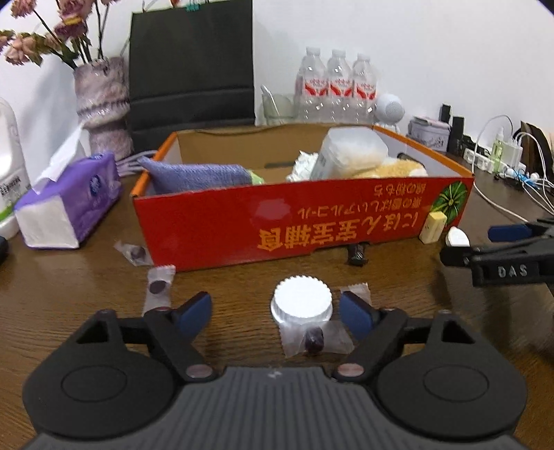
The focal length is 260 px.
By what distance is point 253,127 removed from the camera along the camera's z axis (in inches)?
14.44

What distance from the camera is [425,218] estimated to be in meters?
0.230

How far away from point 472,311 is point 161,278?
250 millimetres

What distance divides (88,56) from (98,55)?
0.92 inches

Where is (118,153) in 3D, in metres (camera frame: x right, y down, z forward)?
(-0.348, -0.175, 0.477)

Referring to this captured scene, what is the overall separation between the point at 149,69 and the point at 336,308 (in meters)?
0.511

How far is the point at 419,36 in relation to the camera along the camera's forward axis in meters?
0.480

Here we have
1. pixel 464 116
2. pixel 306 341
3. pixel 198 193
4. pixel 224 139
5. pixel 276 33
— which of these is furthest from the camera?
pixel 464 116

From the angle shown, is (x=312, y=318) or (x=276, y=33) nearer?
(x=312, y=318)

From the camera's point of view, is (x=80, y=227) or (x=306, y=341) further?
(x=80, y=227)

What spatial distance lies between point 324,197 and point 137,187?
13.9 centimetres

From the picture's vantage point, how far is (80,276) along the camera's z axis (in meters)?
0.189

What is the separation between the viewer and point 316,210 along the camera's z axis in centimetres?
19.3

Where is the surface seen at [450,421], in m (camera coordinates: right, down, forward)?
(0.037, 0.040, 0.034)

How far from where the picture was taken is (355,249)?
215mm

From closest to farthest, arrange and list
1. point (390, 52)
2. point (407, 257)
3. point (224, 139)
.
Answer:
point (407, 257)
point (224, 139)
point (390, 52)

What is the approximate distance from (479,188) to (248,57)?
1.667ft

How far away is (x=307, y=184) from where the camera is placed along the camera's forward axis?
177mm

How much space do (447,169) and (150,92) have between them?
1.690ft

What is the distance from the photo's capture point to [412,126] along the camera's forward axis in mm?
620

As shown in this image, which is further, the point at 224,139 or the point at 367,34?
the point at 367,34

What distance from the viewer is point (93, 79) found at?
35.6 cm

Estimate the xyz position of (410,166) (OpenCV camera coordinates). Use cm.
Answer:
(13.2, -6.4, 22.5)
